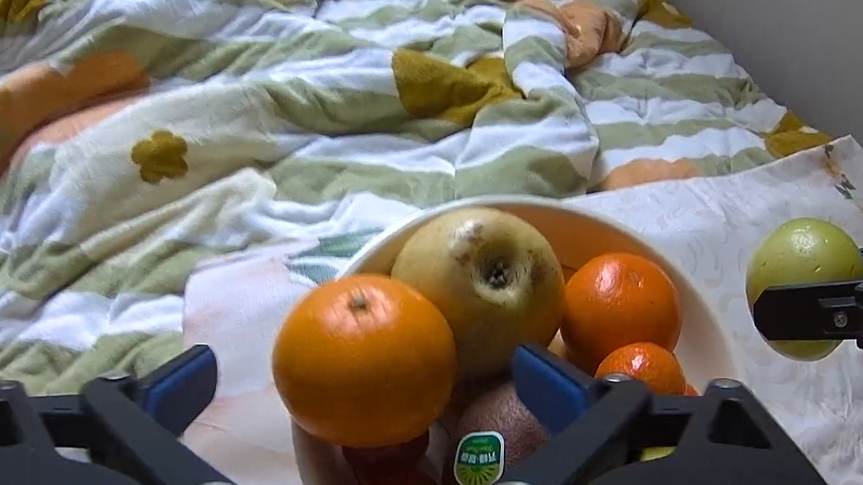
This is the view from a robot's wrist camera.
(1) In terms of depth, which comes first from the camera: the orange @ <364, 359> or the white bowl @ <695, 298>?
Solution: orange
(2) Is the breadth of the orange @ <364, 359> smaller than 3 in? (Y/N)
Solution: Y
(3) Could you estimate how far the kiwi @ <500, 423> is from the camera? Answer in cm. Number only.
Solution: 15.4
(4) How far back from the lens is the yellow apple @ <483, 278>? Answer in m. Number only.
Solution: 0.173
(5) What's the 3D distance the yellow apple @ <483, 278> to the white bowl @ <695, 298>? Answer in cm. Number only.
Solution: 11.8
